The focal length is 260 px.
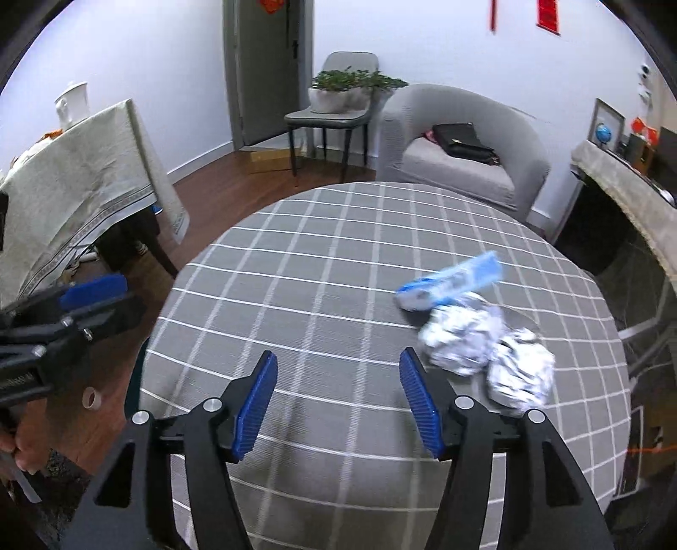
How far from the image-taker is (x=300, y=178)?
1.53 meters

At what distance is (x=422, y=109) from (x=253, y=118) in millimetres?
1727

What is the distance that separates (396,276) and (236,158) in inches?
85.54

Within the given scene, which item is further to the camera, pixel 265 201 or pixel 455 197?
pixel 265 201

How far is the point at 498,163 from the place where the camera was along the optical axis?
95.1cm

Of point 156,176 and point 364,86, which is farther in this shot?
point 364,86

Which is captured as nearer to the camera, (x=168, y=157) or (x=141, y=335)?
(x=141, y=335)

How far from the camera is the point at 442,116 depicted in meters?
1.09

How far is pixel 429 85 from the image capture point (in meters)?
1.00

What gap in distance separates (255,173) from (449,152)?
126.6cm

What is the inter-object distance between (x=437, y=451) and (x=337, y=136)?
186.3cm

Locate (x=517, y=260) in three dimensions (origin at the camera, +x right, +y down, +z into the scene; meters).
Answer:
(0.209, -0.029, 0.249)

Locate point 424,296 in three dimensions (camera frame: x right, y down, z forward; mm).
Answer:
(56, 7, 162)

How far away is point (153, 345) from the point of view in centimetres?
16.8

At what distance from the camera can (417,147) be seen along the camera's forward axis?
0.98 meters

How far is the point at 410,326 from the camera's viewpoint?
7.48 inches

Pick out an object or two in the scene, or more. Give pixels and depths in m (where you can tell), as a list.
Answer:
- grey checked cloth (322, 271): 0.228 m
- plant (342, 82): 0.992 m
- grey armchair (461, 148): 0.933 m
- cloth-covered table (85, 178)

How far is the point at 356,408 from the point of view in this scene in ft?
0.48
